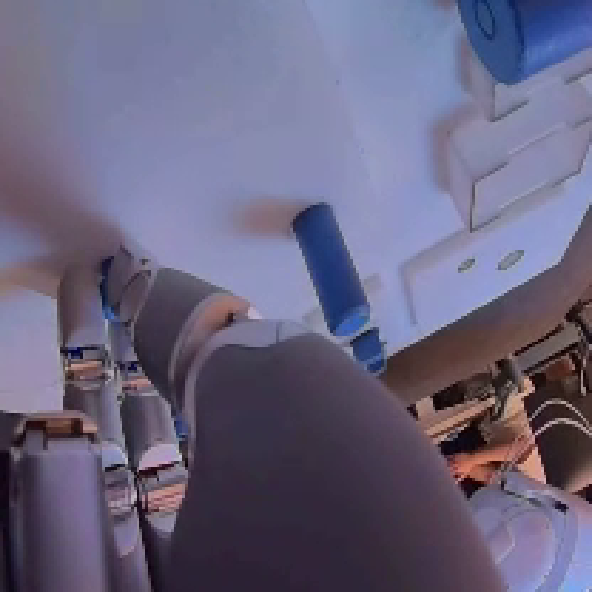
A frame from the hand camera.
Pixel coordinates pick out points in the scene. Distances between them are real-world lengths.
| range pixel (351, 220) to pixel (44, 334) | 14.6cm |
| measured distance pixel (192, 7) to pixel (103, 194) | 5.3cm |
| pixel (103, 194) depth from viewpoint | 10.8cm |
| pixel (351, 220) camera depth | 17.6cm |
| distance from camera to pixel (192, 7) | 8.2cm |
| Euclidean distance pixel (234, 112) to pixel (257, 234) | 5.2cm |
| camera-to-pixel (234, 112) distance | 11.0cm |
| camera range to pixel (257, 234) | 15.6cm |
